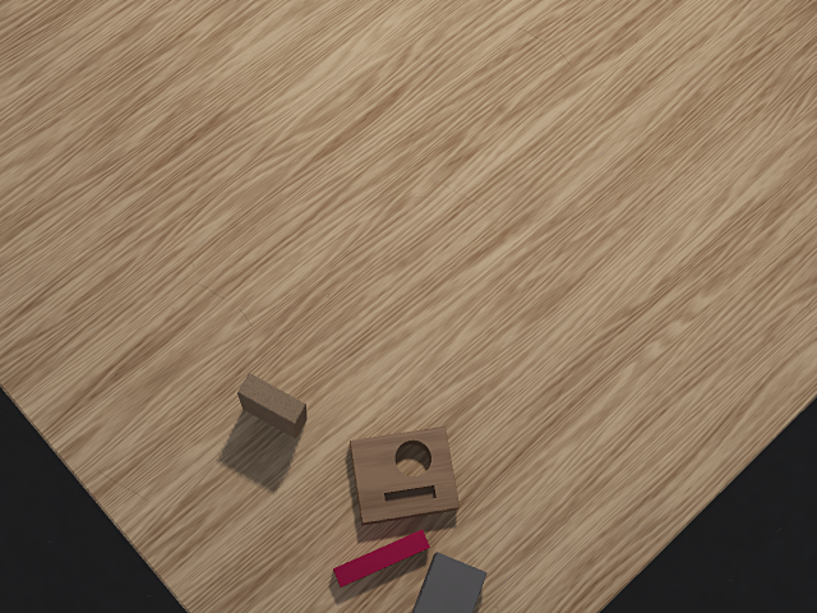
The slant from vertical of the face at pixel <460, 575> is 90 degrees.
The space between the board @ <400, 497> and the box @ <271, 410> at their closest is 39 mm.
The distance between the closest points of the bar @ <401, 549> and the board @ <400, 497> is 11 mm.
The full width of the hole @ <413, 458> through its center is 29 mm.
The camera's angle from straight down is 17 degrees.
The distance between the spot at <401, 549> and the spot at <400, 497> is 41 mm.
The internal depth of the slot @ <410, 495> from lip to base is 9 mm.
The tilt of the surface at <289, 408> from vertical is 90 degrees.
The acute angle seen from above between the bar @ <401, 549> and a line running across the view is 24 degrees.
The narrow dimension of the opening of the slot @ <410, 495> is 10 mm.
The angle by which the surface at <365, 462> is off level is 0 degrees.
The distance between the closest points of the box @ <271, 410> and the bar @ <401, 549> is 106 mm.
